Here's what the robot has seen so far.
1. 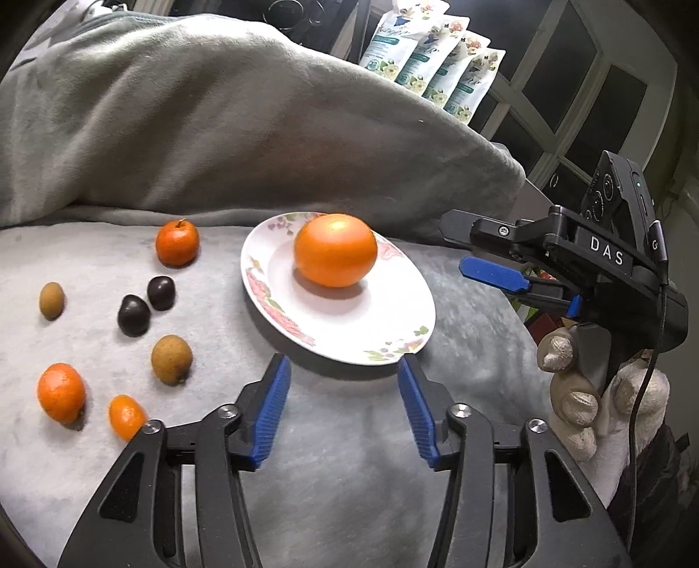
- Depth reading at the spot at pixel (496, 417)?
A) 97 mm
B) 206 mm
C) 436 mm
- B) 206 mm
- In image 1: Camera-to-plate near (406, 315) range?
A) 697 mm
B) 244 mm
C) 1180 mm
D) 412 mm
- B) 244 mm
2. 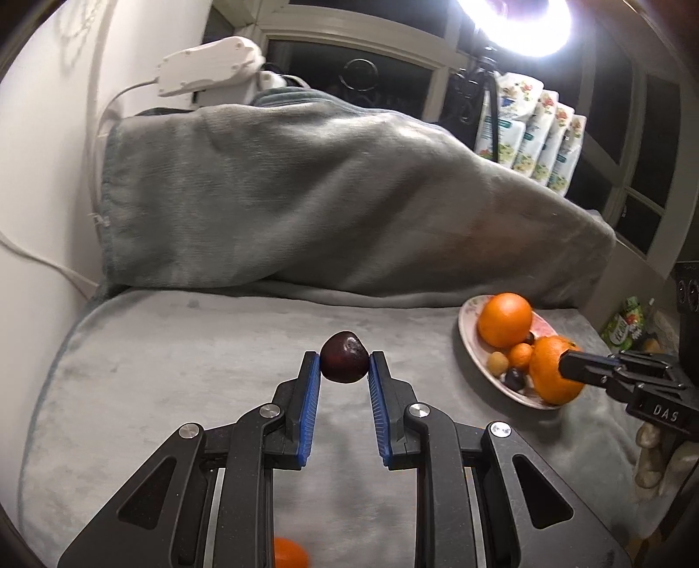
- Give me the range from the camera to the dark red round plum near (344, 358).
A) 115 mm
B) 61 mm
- A) 115 mm
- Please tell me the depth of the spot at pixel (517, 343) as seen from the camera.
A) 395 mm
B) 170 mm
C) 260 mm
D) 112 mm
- C) 260 mm
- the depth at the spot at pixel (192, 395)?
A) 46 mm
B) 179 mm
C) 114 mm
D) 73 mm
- B) 179 mm
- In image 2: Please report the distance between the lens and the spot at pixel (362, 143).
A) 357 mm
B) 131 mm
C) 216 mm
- C) 216 mm
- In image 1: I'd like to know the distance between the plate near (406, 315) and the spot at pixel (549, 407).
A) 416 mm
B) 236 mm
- B) 236 mm
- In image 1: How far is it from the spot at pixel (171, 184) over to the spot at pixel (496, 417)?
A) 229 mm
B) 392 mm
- B) 392 mm
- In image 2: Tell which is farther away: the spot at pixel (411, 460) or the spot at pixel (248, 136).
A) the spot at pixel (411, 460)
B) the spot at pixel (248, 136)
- B) the spot at pixel (248, 136)
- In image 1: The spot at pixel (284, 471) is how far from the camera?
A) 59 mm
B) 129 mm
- B) 129 mm
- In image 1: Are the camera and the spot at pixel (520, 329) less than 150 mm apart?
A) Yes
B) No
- B) No
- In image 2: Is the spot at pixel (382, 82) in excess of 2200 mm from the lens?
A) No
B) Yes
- A) No
